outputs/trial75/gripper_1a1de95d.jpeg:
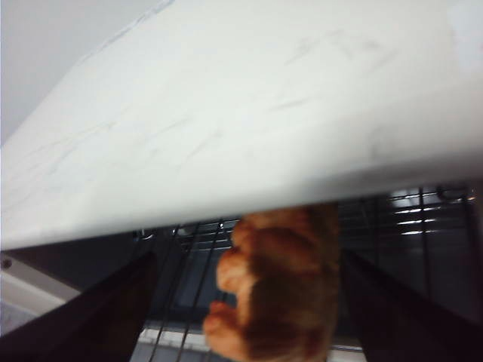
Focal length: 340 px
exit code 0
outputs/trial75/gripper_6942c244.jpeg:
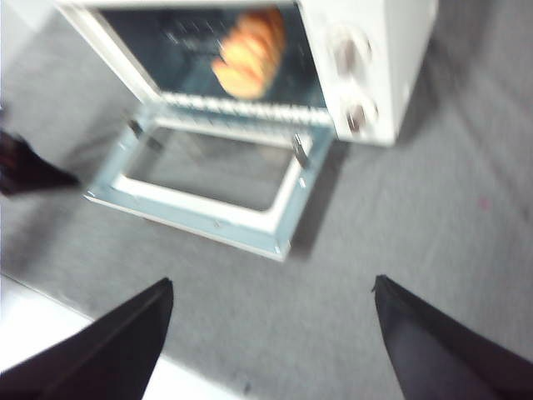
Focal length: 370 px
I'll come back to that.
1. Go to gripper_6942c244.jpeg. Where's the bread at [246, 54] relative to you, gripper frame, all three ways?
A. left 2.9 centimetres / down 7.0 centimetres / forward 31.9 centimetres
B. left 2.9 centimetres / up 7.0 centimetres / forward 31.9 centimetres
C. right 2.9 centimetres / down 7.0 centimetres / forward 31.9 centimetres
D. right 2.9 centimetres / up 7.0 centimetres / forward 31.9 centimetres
B.
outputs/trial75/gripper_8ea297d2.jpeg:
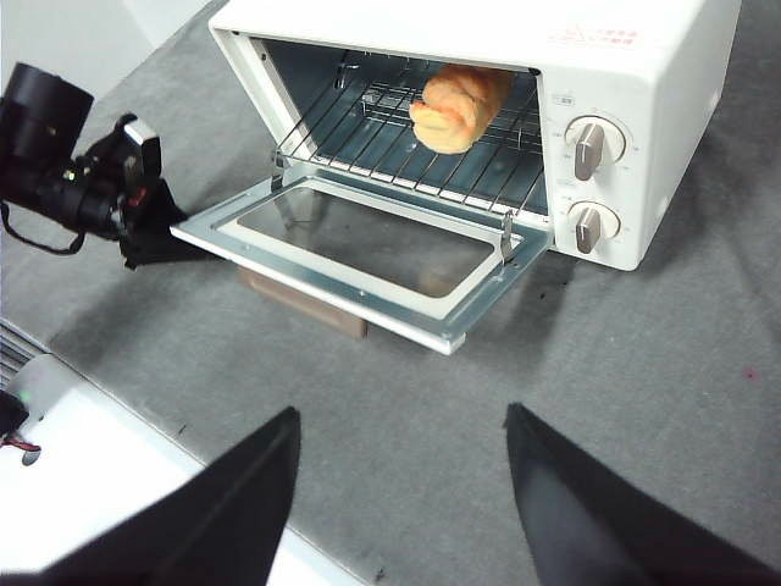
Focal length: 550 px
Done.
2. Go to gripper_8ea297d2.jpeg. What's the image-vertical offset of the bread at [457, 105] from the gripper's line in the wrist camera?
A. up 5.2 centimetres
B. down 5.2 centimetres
A.
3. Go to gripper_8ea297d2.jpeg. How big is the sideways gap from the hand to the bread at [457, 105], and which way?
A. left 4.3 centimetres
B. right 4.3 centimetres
B.
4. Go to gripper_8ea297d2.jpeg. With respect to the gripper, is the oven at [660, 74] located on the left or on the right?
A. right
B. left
A.
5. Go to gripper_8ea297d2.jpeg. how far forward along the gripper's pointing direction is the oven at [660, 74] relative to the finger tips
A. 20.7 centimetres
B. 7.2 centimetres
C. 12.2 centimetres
A.
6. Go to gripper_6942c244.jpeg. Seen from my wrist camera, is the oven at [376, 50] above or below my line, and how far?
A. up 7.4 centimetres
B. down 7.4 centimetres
A.
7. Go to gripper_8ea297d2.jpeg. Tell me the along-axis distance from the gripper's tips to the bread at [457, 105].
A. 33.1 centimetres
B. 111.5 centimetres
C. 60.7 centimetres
A.
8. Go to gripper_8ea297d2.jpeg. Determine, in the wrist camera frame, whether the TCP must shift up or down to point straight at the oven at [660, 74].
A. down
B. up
B.
